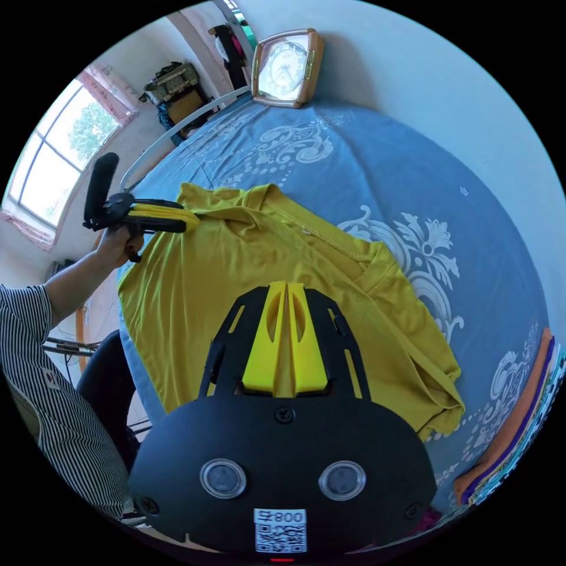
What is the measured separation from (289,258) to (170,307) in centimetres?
34.3

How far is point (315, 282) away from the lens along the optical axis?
318 millimetres

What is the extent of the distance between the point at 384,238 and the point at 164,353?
614mm

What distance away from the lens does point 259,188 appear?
0.39 m

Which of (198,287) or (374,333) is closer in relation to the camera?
(374,333)

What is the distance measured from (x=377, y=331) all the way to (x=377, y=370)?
0.07 m

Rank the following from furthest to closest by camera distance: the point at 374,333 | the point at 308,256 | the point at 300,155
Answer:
1. the point at 300,155
2. the point at 308,256
3. the point at 374,333

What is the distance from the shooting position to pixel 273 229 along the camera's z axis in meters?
0.37

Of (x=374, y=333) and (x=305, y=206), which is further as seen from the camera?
(x=305, y=206)

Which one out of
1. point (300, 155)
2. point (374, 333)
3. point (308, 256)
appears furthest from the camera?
point (300, 155)

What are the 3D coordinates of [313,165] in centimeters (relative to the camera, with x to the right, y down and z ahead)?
(8.3, -36.1, 40.7)

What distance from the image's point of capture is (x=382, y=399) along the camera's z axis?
233mm

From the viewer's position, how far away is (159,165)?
759 millimetres

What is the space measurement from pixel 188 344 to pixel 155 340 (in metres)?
0.14

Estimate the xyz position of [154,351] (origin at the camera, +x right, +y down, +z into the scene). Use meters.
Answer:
(-0.379, 0.178, 0.371)

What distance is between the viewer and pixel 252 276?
0.36 meters

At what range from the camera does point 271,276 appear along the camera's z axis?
1.140 feet

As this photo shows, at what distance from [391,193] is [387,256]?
0.20 metres

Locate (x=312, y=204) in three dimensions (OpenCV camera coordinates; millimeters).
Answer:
(66, -209, 376)

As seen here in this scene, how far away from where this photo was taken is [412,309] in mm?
259

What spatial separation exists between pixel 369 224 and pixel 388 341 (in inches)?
9.78

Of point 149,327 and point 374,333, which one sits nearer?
point 374,333

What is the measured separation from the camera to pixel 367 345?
26.3 cm
